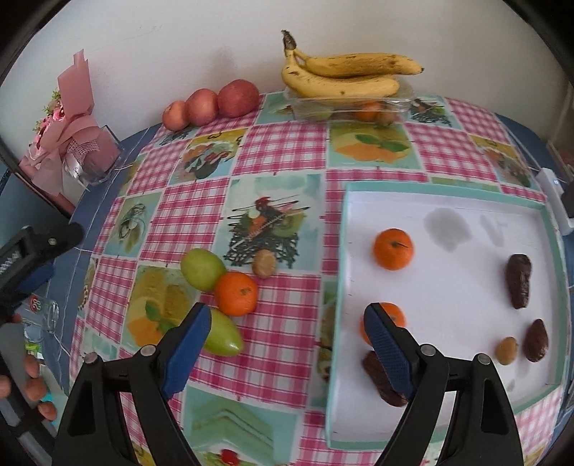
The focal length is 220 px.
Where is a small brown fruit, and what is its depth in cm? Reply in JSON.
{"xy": [264, 266], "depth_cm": 19.6}
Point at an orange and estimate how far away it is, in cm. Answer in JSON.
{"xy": [236, 291], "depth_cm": 17.7}
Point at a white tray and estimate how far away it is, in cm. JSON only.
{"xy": [453, 300], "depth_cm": 15.5}
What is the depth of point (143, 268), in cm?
25.2
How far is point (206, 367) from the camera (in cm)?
18.3
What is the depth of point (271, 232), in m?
0.232
